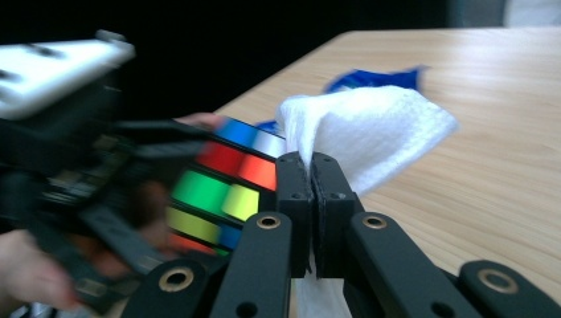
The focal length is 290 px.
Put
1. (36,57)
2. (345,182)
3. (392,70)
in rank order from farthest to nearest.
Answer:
(392,70) > (36,57) > (345,182)

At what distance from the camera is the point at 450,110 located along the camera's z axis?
11.75 inches

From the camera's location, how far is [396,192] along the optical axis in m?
0.238

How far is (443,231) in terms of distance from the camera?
0.198 meters

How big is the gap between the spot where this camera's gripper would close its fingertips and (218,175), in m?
0.037

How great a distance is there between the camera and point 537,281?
0.520ft

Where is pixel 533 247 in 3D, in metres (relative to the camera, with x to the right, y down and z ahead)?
(0.153, 0.053, 0.172)

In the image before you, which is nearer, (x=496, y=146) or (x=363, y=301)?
(x=363, y=301)

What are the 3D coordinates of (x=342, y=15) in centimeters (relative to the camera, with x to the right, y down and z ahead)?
(28.4, -65.5, 130.8)

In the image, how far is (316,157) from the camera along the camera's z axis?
0.096m

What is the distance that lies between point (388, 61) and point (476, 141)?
0.228 meters

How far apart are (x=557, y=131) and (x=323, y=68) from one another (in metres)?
0.335

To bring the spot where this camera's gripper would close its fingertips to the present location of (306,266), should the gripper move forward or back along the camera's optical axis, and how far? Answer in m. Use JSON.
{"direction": "back", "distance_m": 0.032}

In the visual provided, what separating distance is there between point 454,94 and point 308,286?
31.8 centimetres

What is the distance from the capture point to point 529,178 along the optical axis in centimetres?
20.9

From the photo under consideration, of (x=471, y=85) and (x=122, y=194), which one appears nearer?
(x=122, y=194)

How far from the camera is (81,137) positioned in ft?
0.422

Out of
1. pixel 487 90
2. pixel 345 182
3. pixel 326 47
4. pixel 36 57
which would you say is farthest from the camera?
pixel 326 47

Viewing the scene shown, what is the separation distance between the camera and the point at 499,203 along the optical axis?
20.1 cm

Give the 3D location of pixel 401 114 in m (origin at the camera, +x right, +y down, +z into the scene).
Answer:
(0.051, -0.019, 0.121)

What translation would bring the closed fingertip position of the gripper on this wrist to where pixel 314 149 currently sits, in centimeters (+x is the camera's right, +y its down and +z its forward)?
(0.5, -1.0, 0.3)

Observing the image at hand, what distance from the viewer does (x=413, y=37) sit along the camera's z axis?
18.99 inches

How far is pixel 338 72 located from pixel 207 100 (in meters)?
0.497

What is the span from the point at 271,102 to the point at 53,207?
35.8 cm

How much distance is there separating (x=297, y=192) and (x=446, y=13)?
4.779ft

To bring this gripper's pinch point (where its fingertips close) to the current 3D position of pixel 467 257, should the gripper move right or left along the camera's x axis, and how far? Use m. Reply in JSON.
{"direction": "right", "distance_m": 0.109}

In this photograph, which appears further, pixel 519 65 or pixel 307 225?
pixel 519 65
